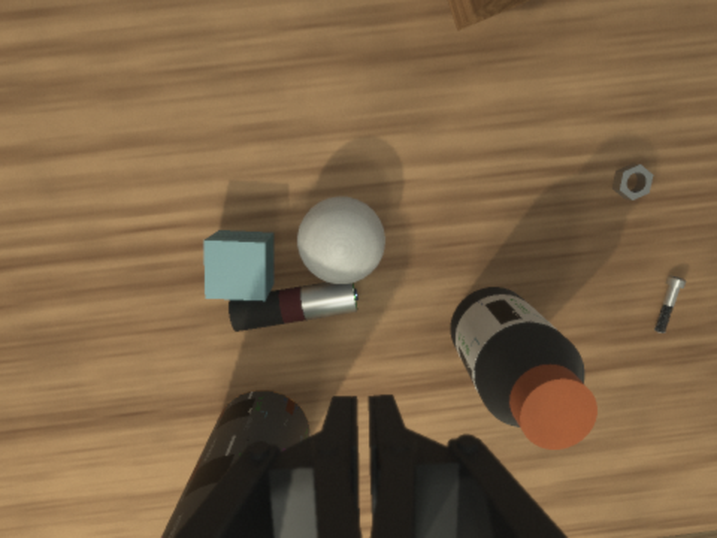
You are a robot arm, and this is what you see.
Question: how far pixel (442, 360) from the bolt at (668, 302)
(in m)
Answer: Estimated: 0.128 m.

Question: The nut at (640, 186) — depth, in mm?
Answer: Looks like 261 mm.

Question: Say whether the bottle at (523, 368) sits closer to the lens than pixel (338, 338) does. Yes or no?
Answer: yes

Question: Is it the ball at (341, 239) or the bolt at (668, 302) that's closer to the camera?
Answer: The ball sits closer.

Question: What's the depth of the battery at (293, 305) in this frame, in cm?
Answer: Around 26.0 cm.

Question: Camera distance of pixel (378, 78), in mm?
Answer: Pixel (378, 78) sits about 251 mm away.

